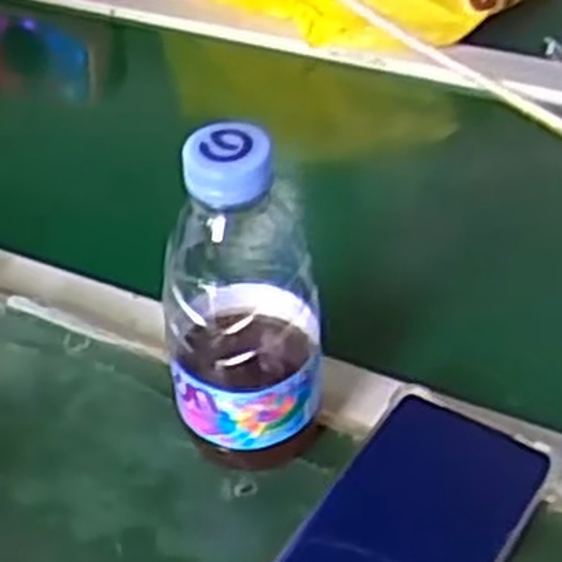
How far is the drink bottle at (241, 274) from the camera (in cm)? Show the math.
Opposite edges: (241, 120), (241, 469)
Real size ≈ 14.5 cm
Size in the image = 469 - 120 = 349 px
Focal length ≈ 1000 px
Distance from the camera = focal length * real size / size in the image = 1000 * 14.5 / 349 = 41.5 cm
